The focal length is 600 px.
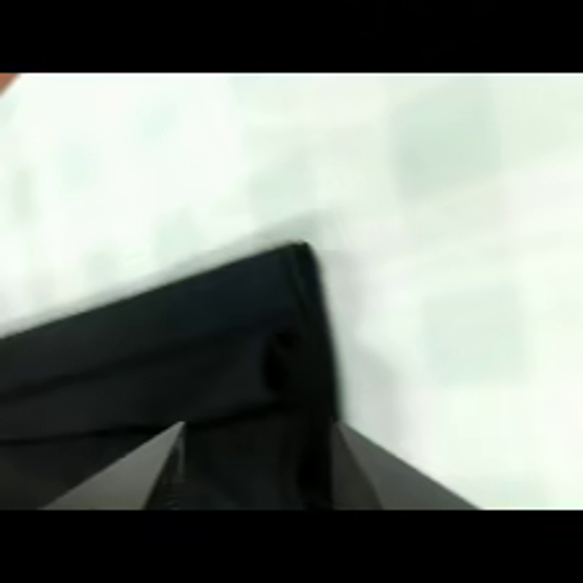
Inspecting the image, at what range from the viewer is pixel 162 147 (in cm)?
32.3

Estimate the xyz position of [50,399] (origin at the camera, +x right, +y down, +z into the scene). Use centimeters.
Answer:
(-13.6, 5.1, 40.1)

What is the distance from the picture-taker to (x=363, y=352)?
0.264m

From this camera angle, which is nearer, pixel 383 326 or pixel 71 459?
pixel 383 326

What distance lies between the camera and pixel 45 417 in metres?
0.408

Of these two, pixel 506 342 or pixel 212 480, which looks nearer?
pixel 506 342

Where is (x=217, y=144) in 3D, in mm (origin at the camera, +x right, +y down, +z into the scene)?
(-18, -89, 296)

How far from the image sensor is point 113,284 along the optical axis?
372 millimetres

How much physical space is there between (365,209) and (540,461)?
0.118 meters

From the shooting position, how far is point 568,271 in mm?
204

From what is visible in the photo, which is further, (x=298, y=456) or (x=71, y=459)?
(x=71, y=459)

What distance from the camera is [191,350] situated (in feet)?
1.027

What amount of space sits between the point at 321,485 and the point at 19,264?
0.938 ft

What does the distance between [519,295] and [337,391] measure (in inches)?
3.62

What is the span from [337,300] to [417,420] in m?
0.062

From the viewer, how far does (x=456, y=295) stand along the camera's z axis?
230mm

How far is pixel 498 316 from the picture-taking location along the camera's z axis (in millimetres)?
222

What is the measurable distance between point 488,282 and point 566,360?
3.8cm

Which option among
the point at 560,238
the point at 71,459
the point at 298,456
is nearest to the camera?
the point at 560,238

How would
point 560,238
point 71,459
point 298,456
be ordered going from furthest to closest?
1. point 71,459
2. point 298,456
3. point 560,238

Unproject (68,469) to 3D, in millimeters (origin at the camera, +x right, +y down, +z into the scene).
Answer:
(-123, 98, 400)

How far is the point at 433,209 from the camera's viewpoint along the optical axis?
0.230 m

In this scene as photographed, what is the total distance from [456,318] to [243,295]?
4.05 inches
